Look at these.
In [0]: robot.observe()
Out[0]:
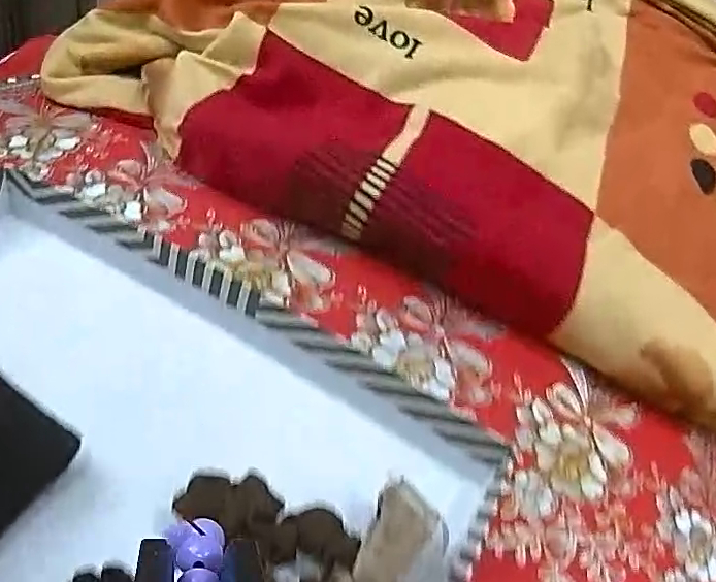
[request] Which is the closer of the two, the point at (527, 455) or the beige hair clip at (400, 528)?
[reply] The beige hair clip at (400, 528) sits closer.
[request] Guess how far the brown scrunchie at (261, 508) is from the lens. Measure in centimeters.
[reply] Depth: 24.6 cm.
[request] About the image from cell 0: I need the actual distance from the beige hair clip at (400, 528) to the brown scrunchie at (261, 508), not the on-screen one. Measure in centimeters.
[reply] It comes to 5.9 cm.
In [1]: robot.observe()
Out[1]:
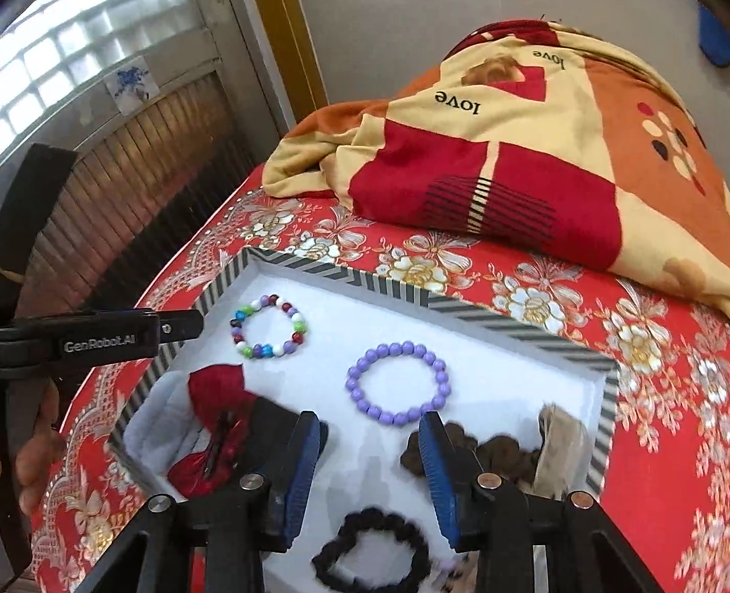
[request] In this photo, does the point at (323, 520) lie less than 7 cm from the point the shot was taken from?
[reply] No.
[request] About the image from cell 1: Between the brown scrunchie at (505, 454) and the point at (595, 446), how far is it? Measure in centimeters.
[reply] Roughly 6.5 cm in a straight line.
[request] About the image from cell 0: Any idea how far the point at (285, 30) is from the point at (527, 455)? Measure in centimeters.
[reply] Approximately 33.3 cm.
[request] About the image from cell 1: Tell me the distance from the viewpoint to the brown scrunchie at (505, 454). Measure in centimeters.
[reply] Close to 15.2 cm.
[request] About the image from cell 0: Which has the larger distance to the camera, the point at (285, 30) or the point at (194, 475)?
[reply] the point at (285, 30)
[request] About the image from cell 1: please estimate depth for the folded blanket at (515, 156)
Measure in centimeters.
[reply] Roughly 27.5 cm from the viewpoint.
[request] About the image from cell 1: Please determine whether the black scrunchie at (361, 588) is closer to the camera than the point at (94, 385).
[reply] Yes.
